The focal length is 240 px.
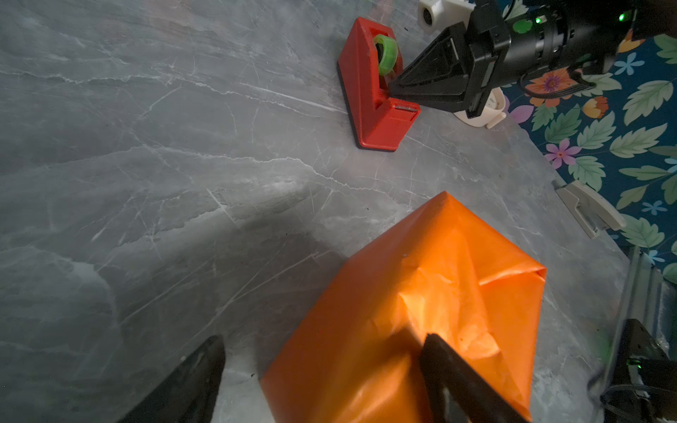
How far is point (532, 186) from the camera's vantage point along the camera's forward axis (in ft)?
1.447

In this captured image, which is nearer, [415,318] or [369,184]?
[415,318]

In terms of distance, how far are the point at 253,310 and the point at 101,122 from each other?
207mm

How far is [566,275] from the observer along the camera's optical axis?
0.371 metres

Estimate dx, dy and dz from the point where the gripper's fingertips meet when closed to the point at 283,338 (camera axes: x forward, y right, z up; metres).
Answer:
(0.103, -0.034, -0.046)

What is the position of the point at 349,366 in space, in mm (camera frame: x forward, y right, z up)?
(87, 9, -53)

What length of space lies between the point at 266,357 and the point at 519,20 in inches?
14.38

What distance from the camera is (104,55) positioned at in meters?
0.235

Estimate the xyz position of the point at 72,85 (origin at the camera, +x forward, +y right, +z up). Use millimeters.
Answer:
(213, -229, 109)

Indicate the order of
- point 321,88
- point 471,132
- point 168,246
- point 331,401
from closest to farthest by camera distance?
1. point 331,401
2. point 168,246
3. point 321,88
4. point 471,132

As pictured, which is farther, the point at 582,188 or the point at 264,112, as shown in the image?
the point at 582,188

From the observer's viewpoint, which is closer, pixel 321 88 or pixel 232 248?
pixel 232 248

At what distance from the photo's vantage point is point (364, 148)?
0.317 m

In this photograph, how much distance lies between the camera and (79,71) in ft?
0.724

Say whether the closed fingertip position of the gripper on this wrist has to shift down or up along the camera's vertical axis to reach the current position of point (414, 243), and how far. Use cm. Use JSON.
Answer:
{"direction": "up", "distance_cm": 3.7}

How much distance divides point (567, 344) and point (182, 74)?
57.1cm

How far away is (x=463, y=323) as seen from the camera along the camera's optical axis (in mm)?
101

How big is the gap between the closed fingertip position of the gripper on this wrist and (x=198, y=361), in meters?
0.044

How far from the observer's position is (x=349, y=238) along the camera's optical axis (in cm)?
25.6

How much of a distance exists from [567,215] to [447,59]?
16.23 inches

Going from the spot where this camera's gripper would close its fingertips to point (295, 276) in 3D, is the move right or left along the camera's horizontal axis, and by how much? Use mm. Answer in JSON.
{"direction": "left", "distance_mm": 27}

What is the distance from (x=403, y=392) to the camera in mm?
85

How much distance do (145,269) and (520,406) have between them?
0.223 m

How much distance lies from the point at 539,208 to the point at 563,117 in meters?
0.246

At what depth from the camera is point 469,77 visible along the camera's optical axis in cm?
23.1

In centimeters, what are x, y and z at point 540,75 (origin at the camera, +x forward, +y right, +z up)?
(23.8, 21.8, 13.0)

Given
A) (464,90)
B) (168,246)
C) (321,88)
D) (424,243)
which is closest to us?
(424,243)
